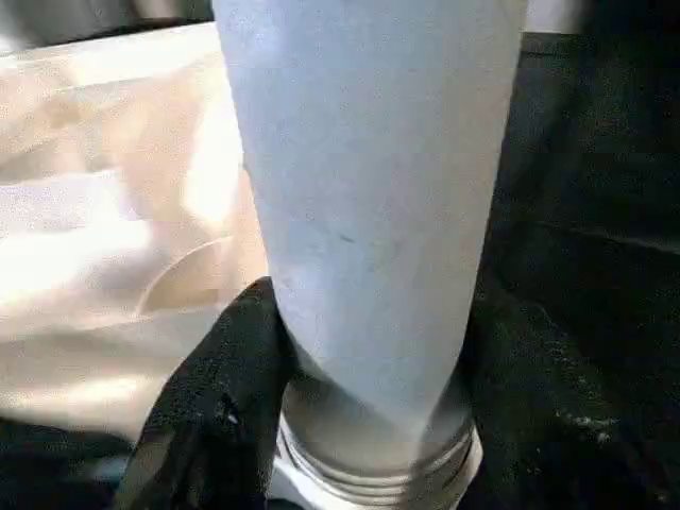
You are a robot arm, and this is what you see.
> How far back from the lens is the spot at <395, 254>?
5.6cm
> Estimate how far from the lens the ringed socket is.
8.2cm
